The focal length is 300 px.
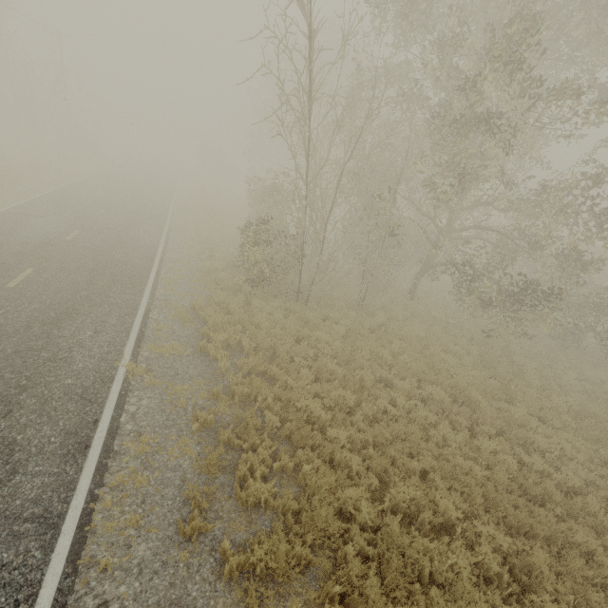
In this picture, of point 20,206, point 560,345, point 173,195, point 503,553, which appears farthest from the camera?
point 173,195

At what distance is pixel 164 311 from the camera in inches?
415

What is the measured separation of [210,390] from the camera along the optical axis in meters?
7.36

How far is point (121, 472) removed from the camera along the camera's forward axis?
17.7ft

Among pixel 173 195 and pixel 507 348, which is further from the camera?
pixel 173 195

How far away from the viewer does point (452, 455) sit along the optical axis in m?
7.58

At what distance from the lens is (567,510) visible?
7.06m

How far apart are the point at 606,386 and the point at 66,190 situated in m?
32.7

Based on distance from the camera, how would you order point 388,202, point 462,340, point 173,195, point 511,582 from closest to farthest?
point 511,582
point 388,202
point 462,340
point 173,195

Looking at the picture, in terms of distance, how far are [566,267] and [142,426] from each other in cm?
1584

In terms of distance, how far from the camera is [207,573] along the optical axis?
4.46 meters

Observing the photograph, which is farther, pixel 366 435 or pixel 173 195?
pixel 173 195

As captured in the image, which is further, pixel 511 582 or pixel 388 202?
pixel 388 202

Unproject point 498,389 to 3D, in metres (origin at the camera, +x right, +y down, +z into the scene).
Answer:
(6.91, 3.06, 10.82)

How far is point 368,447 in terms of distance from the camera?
7.52m

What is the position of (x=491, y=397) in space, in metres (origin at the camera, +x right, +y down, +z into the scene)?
(6.48, 3.23, 10.50)

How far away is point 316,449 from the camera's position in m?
6.86

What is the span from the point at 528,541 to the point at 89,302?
41.6 ft

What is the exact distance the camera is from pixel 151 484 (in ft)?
17.6

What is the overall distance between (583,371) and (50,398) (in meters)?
19.8
